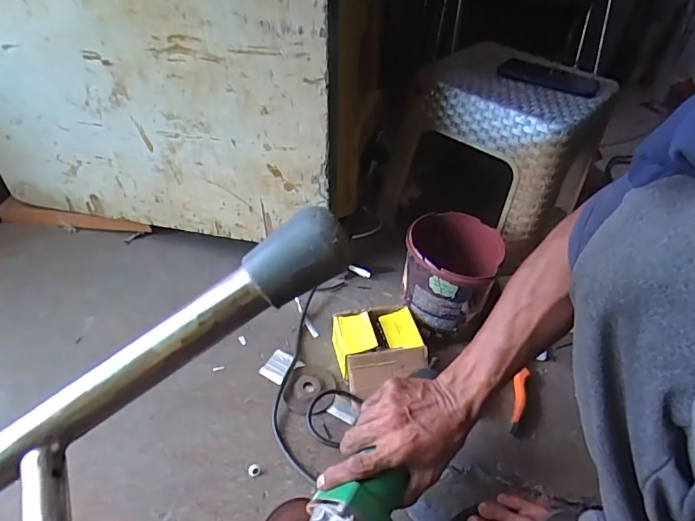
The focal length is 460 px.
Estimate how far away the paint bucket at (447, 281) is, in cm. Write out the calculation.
Edges: (453, 211), (453, 335)
True span: about 19.2 cm
Span in pixels = 335 - 211 = 124 px
Depth = focal length * true span / span in pixels = 460 * 19.2 / 124 = 71.2 cm
